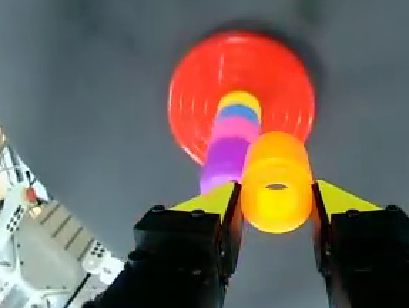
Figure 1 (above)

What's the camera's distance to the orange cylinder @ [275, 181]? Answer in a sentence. By my estimate, the orange cylinder @ [275, 181] is 10.8 cm from the camera.
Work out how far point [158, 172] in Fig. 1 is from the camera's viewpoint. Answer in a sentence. The z-distance from the camera to point [158, 172] in Fig. 1 is 41.5 cm.
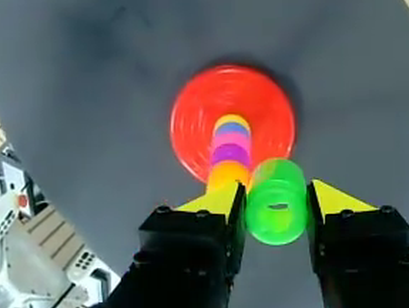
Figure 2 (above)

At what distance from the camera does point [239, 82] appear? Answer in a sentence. Measured from the camera, point [239, 82] is 38.3 cm away.
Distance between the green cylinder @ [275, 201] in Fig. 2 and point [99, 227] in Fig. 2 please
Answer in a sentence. The Euclidean distance from the green cylinder @ [275, 201] in Fig. 2 to point [99, 227] in Fig. 2 measures 46.6 cm.
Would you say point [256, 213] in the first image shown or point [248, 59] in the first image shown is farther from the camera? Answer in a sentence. Of point [256, 213] in the first image shown and point [248, 59] in the first image shown, the camera is farther from point [248, 59] in the first image shown.
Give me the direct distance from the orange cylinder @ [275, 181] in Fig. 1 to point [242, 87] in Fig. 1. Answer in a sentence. In the real scene, the orange cylinder @ [275, 181] in Fig. 1 and point [242, 87] in Fig. 1 are separated by 22.9 cm, point to point.
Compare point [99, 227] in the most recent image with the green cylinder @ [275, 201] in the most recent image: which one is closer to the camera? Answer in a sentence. Looking at point [99, 227] in the most recent image and the green cylinder @ [275, 201] in the most recent image, what sits nearer the lens is the green cylinder @ [275, 201] in the most recent image.
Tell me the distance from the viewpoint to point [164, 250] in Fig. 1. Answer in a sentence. By my estimate, point [164, 250] in Fig. 1 is 8.6 cm from the camera.
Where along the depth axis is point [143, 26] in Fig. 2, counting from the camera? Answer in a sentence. The estimated depth of point [143, 26] in Fig. 2 from the camera is 39.8 cm.
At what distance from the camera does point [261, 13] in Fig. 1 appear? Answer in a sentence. The z-distance from the camera to point [261, 13] in Fig. 1 is 30.4 cm.
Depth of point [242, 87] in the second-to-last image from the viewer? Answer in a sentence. The camera's distance to point [242, 87] in the second-to-last image comes out to 32.2 cm.
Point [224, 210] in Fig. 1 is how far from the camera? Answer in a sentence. The distance between the lens and point [224, 210] in Fig. 1 is 10.5 cm.
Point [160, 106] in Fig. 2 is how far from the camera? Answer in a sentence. Point [160, 106] in Fig. 2 lies at roughly 42.8 cm from the camera.
